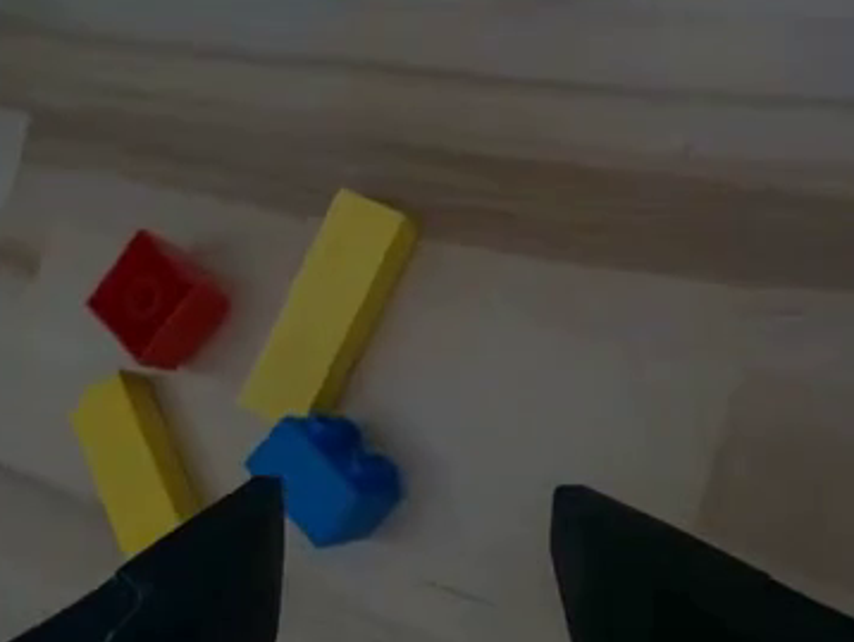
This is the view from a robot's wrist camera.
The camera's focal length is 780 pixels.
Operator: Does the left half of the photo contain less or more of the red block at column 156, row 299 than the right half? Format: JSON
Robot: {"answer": "more"}
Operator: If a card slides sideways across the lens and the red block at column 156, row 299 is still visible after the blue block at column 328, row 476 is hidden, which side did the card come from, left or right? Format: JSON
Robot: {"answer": "right"}
